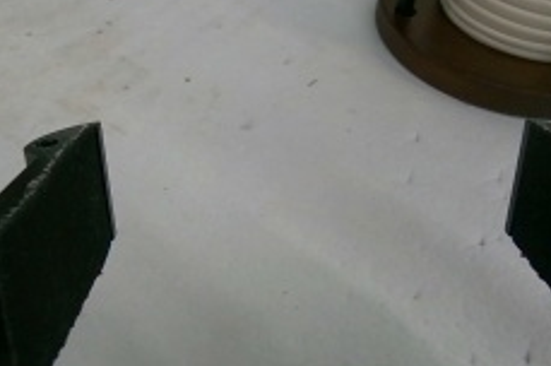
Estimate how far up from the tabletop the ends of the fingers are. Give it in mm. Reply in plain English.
The drop is 28 mm.
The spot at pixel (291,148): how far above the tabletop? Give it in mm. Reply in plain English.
It's 0 mm up.
